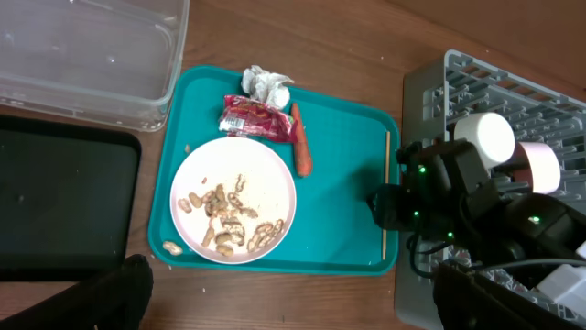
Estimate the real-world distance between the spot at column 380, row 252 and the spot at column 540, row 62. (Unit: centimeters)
Straight line: 70.4 centimeters.
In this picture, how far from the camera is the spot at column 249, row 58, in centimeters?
That's 51.6 centimeters.
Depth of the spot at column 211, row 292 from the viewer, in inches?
Roughly 16.9 inches.
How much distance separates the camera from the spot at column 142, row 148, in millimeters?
It's roughly 428 millimeters from the lens.
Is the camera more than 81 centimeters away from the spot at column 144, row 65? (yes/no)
No.
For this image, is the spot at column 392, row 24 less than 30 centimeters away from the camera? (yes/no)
No.
